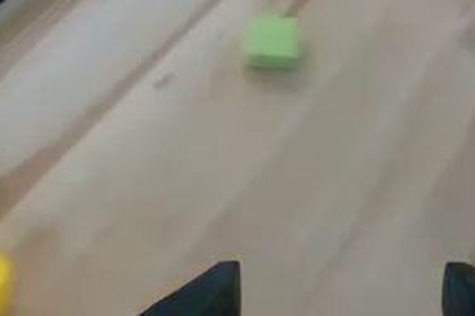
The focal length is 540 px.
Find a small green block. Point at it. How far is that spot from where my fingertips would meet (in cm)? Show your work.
Where the fingertips would meet: pixel (351, 290), depth ≈ 11.0 cm
Small green block: pixel (273, 40), depth ≈ 33.1 cm
Ahead = object depth − fingertip depth = 33.1 − 11.0 = 22.1 cm
Right of the fingertips ≈ -2.7 cm
Down from the fingertips ≈ -11.6 cm
Straight-line distance = √(ahead² + right² + down²) = √(22.1² + (-2.7)² + (-11.6)²) = 25.1 cm
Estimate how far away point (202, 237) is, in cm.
29.9
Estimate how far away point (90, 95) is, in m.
0.31
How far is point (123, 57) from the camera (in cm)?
32.5
